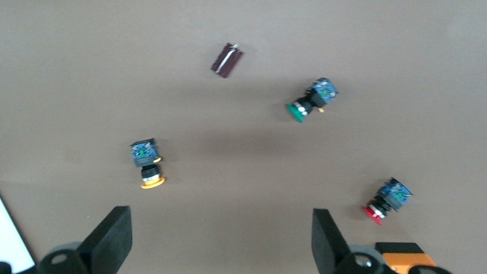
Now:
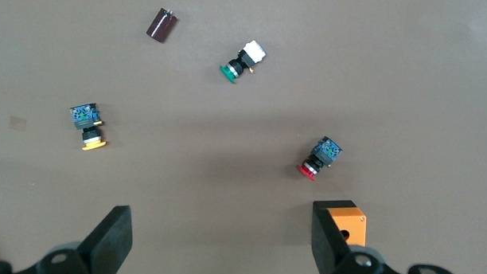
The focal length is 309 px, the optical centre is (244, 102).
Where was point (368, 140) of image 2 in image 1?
[438, 183]
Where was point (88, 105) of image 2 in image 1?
[148, 142]
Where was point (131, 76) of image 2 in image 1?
[193, 111]
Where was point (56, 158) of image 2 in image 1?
[114, 191]
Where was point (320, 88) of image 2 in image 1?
[390, 128]
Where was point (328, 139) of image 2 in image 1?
[398, 183]
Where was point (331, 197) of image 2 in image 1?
[395, 239]
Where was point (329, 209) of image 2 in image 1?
[396, 255]
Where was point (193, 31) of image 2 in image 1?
[260, 66]
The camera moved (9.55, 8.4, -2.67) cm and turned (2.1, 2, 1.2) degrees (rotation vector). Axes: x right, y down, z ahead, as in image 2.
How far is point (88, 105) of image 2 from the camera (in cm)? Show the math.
Same point in image 1: (148, 142)
Lens distortion: small
With the camera's turn undone = (148, 142) rotated by (-2.1, -2, -1.2) degrees = (136, 156)
Shift in y = 156 - 105 = 51 px
Pixels from centre = 156 - 102 = 54 px
Depth = (focal length * move down - pixels from centre * move ahead) / shift = (309 * 8.4 - 54 * (-2.67)) / 51 = (2595.6 - (-144.18)) / 51 = 2739.78 / 51 = 53.7 cm
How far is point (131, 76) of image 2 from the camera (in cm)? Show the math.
Same point in image 1: (193, 111)
Lens distortion: small
With the camera's turn undone = (193, 111) rotated by (-2.1, -2, -1.2) degrees = (182, 124)
Shift in x = 182 - 131 = 51 px
Pixels from centre = 182 - 244 = -62 px
Depth = (focal length * move right - pixels from centre * move ahead) / shift = (309 * 9.55 - (-62) * (-2.67)) / 51 = (2950.95 - 165.54) / 51 = 2785.41 / 51 = 54.6 cm
